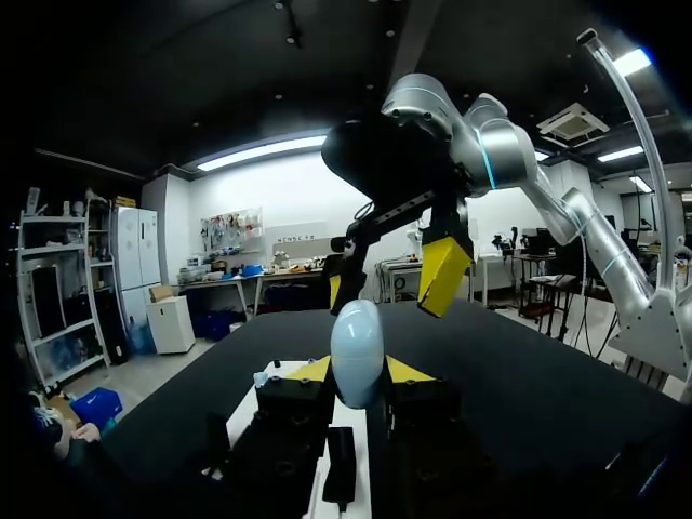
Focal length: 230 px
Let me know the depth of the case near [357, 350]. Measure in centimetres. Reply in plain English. In camera coordinates, the case near [357, 350] has a depth of 9.4 centimetres.
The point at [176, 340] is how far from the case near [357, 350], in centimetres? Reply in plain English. Taking depth into account, the case near [357, 350] and the point at [176, 340] are 280.0 centimetres apart.
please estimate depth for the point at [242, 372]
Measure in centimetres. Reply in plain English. Looking through the camera, the point at [242, 372] is about 32.2 centimetres away.
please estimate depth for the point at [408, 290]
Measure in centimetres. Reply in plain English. The point at [408, 290] has a depth from the camera of 298.4 centimetres.
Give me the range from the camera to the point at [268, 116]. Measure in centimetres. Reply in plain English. The z-distance from the camera to the point at [268, 116] is 250.3 centimetres.
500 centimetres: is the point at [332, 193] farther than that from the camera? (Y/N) N
